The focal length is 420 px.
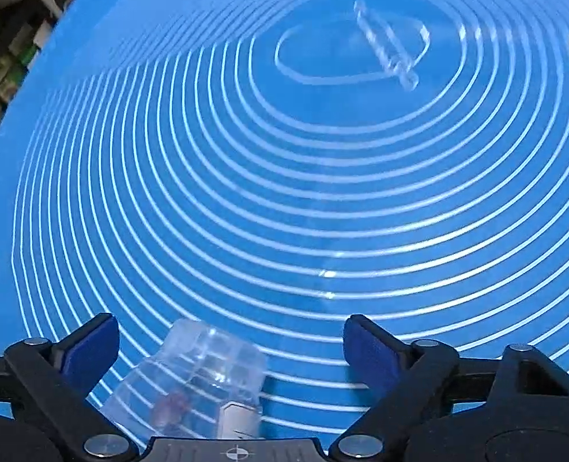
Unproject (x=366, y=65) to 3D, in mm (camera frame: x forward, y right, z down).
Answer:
(235, 49, -95)

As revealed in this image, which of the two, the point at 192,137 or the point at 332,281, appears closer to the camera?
the point at 332,281

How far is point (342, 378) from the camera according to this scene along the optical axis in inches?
6.76

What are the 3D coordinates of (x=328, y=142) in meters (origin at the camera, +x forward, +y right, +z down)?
(0.222, 0.024, -0.046)

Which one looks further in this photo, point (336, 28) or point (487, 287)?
point (336, 28)

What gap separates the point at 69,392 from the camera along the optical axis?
0.231 feet

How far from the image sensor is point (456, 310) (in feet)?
0.550

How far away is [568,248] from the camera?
160mm

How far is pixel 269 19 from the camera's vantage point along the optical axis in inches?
11.01

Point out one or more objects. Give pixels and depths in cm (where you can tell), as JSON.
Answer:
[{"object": "clear plastic cup", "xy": [202, 385]}, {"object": "blue mat", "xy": [238, 161], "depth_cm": 23.5}]

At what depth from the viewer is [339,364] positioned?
0.174 metres

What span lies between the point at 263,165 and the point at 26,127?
0.825 ft

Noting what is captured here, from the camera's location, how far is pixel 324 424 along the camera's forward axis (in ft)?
0.543

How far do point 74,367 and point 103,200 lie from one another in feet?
0.565

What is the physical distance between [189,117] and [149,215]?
0.070 meters

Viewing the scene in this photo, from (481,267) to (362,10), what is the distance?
182mm

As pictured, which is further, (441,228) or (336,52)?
(336,52)

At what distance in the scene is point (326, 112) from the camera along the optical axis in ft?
0.754
